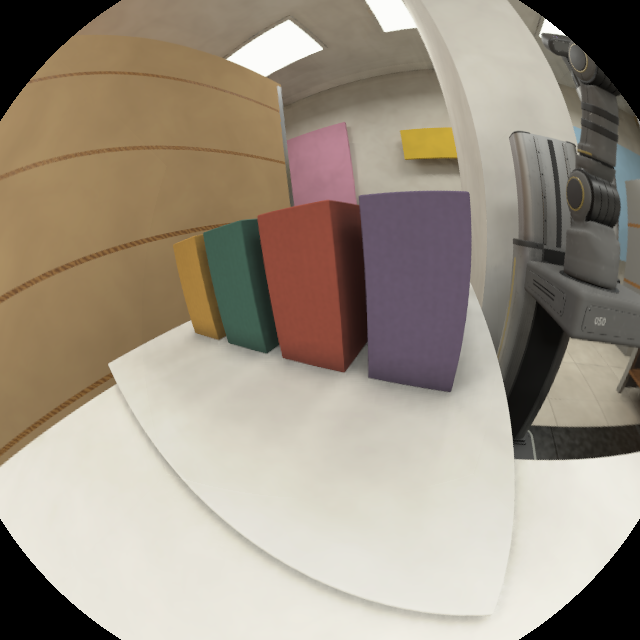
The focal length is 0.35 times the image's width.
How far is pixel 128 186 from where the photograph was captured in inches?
21.47

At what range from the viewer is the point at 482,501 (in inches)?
3.75

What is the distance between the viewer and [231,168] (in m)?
0.956

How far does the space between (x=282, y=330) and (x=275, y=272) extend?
3.11 inches

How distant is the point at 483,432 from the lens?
0.499ft

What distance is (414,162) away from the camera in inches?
94.95

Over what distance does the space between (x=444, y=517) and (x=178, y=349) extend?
471 millimetres

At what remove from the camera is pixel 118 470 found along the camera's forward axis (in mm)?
137

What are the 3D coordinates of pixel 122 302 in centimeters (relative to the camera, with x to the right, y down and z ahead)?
(-74.8, -6.6, 62.9)

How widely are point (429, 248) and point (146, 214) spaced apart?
98.8 cm

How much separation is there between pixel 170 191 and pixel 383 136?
3117 millimetres

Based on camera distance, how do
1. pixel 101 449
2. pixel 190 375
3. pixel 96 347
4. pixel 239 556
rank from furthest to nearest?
pixel 96 347 → pixel 190 375 → pixel 101 449 → pixel 239 556

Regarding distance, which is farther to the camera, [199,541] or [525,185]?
[525,185]

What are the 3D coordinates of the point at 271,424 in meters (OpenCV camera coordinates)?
(-0.048, 0.104, 0.207)

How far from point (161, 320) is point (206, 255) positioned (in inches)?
25.29

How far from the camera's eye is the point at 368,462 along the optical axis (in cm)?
15.5

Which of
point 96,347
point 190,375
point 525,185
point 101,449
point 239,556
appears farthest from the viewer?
point 96,347

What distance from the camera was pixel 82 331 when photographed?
48.7 cm

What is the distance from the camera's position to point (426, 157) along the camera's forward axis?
7.129ft

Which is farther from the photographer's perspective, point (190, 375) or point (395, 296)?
point (190, 375)

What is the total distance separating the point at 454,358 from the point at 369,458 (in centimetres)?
12.5

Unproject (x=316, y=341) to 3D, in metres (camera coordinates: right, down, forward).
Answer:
(-0.004, 0.026, 0.278)
